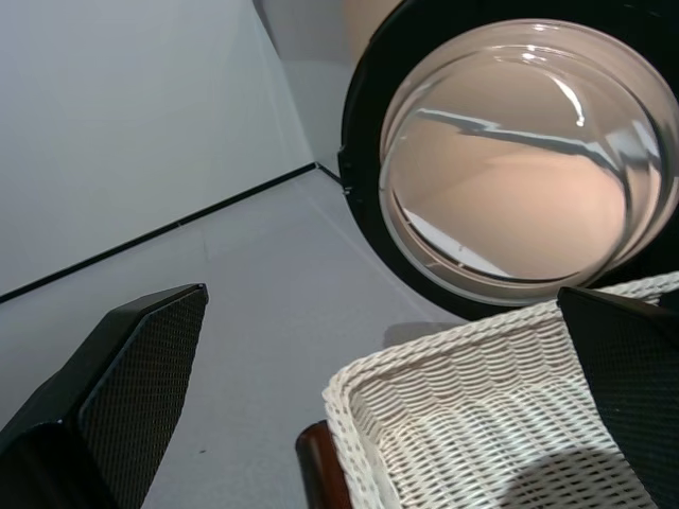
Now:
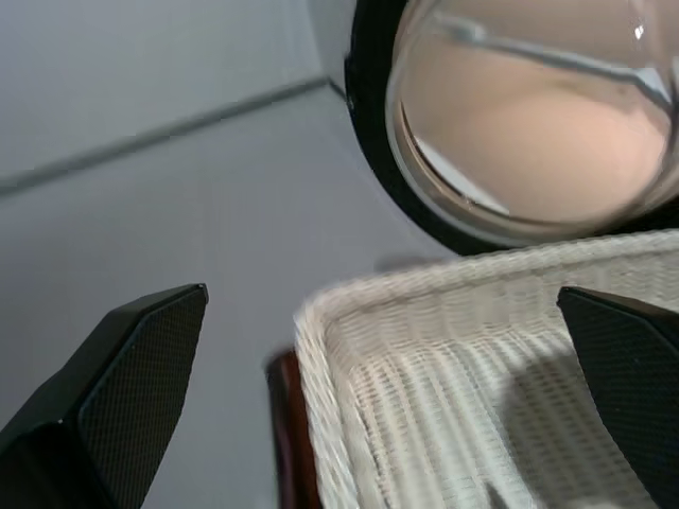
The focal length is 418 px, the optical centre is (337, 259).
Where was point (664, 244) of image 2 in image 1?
[642, 290]
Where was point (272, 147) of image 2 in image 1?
[271, 233]
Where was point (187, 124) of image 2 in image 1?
[189, 218]
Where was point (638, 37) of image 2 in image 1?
[580, 125]
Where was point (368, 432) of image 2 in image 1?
[401, 495]
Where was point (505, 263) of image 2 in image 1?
[503, 321]
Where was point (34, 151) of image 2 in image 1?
[44, 256]
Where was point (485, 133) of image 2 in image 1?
[469, 206]
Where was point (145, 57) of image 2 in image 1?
[149, 162]
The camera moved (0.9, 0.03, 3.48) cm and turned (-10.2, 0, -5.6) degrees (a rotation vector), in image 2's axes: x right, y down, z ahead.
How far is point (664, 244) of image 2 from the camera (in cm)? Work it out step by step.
Match in image 1: (642, 290)
Lens distortion: small
Without the rotation = (642, 290) rotated by (10.2, 0, 5.6) degrees = (640, 245)
Disparity in x = 640 - 664 = -24 px
Pixels from centre = 640 - 337 = 303 px
Depth = (focal length * move right - pixels from centre * move ahead) / disparity = (418 * 0.9 - 303 * 3.48) / (-24) = (376.2 - 1054.44) / (-24) = -678.24 / (-24) = 28.3 cm
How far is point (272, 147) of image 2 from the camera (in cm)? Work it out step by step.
Match in image 1: (271, 233)
Lens distortion: small
Without the rotation = (271, 233) rotated by (10.2, 0, 5.6) degrees = (276, 150)
Disparity in x = 276 - 272 = 4 px, too small to triangulate
Estimated depth: about 139.7 cm
